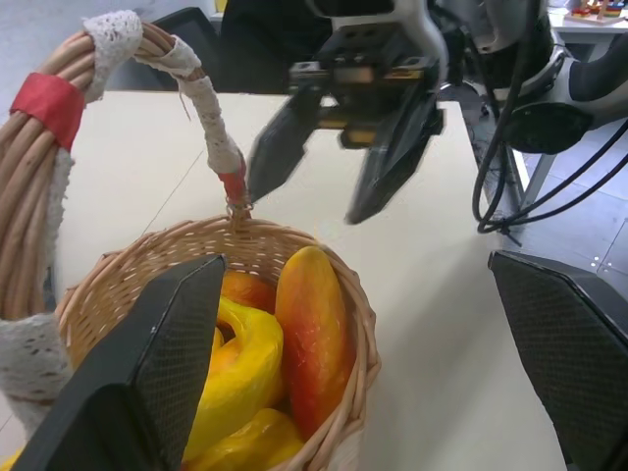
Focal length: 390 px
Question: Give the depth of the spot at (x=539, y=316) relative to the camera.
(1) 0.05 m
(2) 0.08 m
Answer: 2

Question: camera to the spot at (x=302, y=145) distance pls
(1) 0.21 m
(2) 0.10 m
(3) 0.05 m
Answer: 1

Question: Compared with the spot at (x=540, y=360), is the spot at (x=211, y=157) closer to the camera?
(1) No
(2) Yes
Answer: 1

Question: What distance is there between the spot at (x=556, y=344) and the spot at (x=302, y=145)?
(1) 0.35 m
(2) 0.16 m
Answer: 2

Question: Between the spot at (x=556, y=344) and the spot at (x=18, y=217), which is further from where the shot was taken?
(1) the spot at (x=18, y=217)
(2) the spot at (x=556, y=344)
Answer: 1

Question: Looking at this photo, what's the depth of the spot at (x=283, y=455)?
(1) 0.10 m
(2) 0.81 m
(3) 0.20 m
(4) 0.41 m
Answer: 3

